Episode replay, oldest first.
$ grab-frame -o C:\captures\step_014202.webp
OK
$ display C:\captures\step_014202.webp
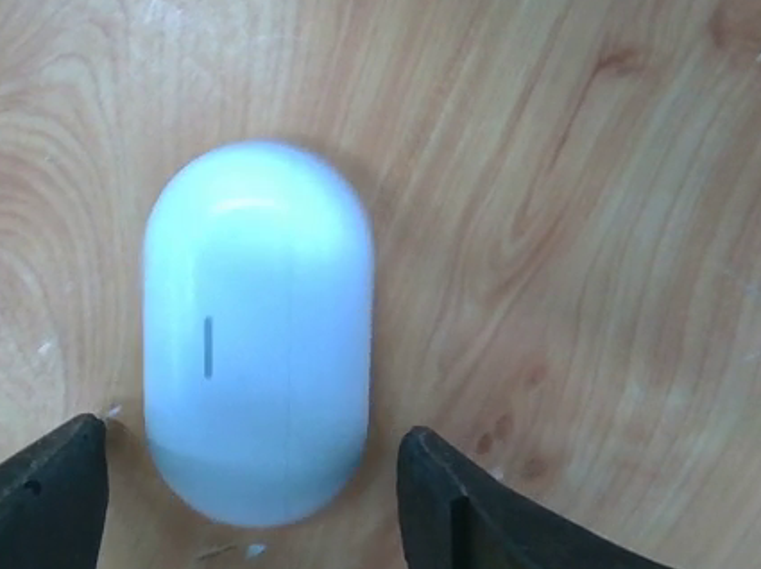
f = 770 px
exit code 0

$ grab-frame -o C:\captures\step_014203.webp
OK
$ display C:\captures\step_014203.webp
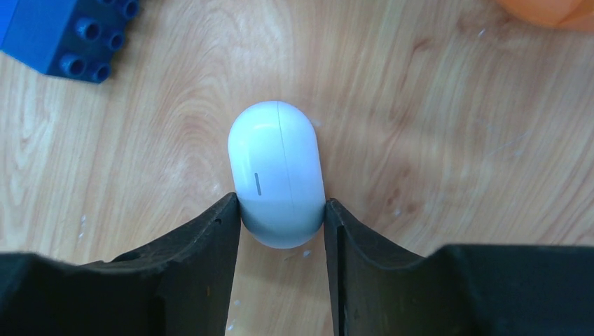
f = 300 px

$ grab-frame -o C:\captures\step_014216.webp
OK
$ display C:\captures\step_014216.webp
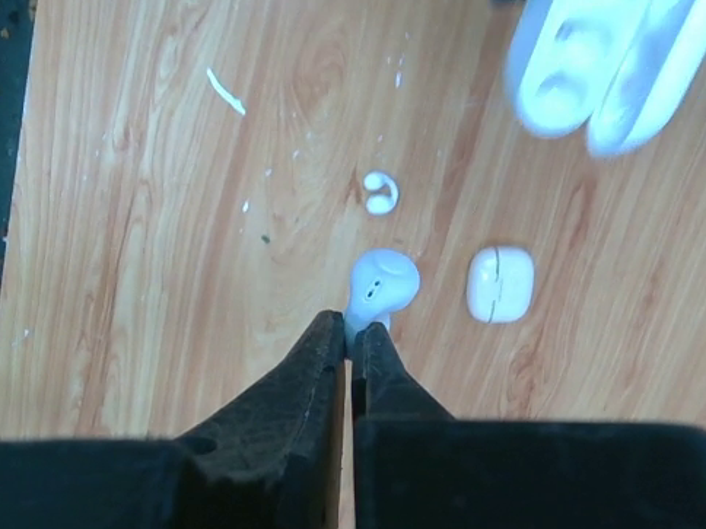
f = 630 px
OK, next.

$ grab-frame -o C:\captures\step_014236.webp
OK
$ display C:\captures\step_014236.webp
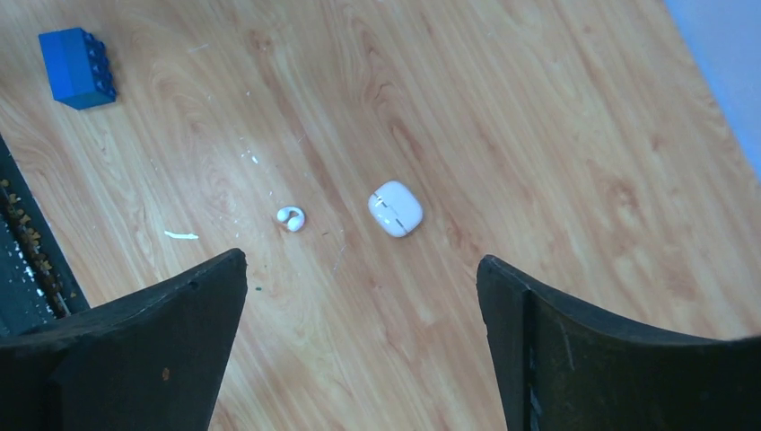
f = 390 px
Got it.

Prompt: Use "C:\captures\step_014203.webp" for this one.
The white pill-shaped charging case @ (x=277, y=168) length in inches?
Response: 2.6 in

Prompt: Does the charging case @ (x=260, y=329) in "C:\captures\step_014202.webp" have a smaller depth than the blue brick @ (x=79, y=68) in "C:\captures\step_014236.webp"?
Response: yes

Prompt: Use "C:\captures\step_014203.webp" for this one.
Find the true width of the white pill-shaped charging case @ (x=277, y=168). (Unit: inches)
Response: 1.5 in

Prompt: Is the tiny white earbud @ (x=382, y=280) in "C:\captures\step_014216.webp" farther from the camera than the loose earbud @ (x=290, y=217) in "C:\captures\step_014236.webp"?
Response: no

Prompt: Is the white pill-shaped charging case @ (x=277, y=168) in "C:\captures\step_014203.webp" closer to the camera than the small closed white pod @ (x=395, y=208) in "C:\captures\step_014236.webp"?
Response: yes

